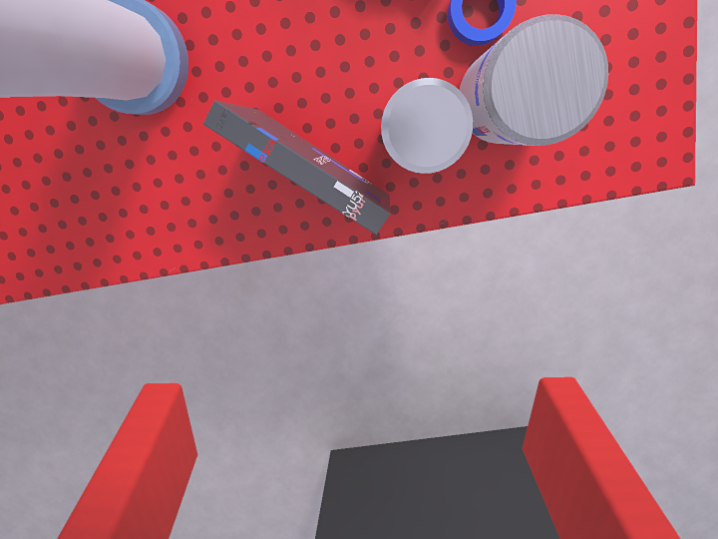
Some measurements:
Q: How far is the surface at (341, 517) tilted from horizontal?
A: 90°
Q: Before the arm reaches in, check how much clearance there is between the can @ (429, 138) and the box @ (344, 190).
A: 0.030 m
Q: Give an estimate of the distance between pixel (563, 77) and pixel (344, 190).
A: 0.149 m
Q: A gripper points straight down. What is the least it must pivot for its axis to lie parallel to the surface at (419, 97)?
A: 90°
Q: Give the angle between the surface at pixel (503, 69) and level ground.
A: 0°
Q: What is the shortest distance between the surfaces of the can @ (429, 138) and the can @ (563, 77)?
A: 0.013 m
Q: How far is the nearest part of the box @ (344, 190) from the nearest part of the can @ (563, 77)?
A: 0.086 m
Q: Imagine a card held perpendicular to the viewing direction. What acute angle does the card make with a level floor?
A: 17°
